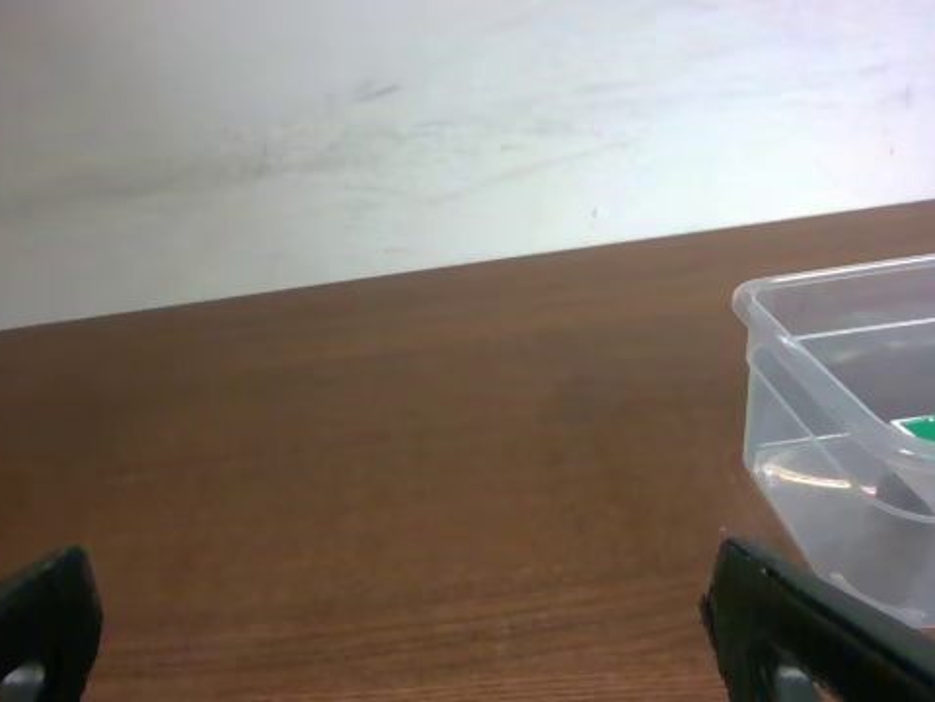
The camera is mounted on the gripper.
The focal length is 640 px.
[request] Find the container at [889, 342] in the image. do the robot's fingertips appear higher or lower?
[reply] In the image, the robot's fingertips appear lower than the container at [889, 342].
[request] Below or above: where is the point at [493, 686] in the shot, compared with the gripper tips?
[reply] The point at [493, 686] appears below the gripper tips in the shot.
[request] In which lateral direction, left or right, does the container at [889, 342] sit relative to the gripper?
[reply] Easy: right.
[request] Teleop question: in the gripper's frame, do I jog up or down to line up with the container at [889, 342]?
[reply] Go down.
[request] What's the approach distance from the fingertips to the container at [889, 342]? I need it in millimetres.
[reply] 206 mm from the fingertips.
